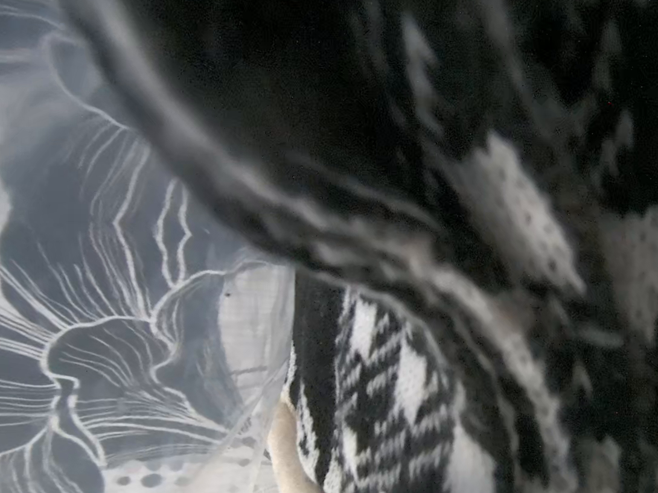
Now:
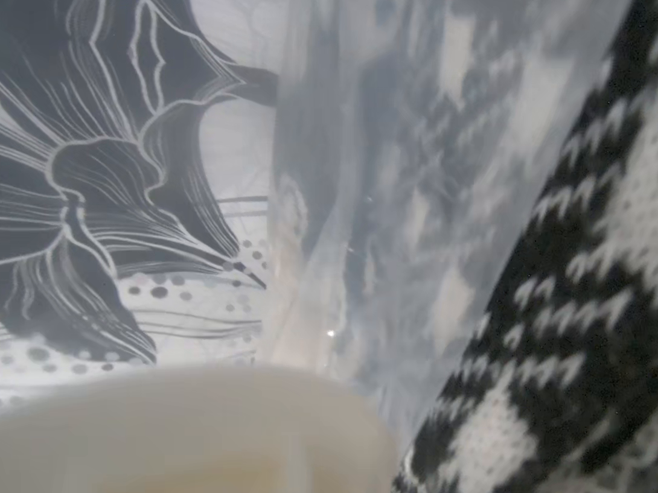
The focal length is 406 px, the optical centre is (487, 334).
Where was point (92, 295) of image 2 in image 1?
[72, 490]
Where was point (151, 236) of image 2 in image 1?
[152, 418]
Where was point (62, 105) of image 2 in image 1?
[72, 288]
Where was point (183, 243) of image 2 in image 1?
[188, 422]
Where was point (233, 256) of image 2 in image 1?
[243, 431]
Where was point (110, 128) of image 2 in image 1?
[122, 307]
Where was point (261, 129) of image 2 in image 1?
[288, 294]
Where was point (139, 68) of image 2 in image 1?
[162, 243]
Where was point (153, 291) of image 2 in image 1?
[145, 480]
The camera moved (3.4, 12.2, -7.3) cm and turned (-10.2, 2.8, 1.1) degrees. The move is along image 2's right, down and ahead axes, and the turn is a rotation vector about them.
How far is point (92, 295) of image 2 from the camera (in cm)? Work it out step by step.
Match in image 1: (72, 490)
Lens distortion: small, but non-square pixels can throw off triangulation
Depth ≈ 46.7 cm
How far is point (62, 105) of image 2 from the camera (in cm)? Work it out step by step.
Match in image 1: (72, 288)
Lens distortion: small, but non-square pixels can throw off triangulation
Depth ≈ 41.1 cm
